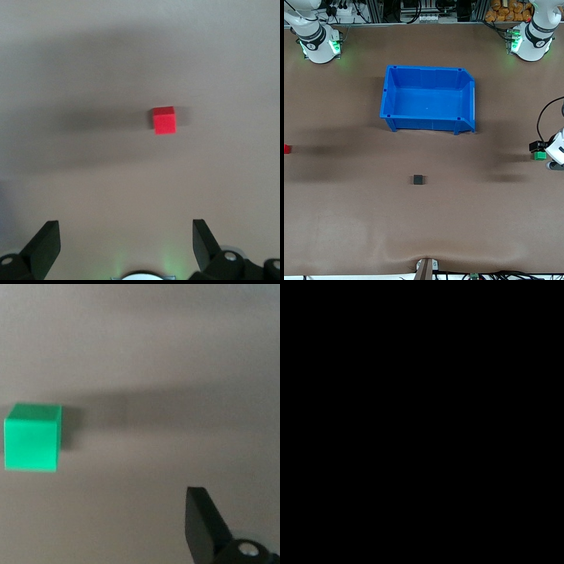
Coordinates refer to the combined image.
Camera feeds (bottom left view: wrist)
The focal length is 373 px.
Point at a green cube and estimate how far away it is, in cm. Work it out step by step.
Pixel: (32, 437)
Endpoints: (4, 436), (60, 438)
Size in pixels = √((60 − 4)² + (438 − 436)²) = 56 px
Real size ≈ 3.5 cm
Depth = focal length × real size ÷ size in pixels = 373 × 3.5 ÷ 56 = 23.3 cm
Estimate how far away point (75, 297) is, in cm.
23.8
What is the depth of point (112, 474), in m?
0.266
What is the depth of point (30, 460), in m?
0.233
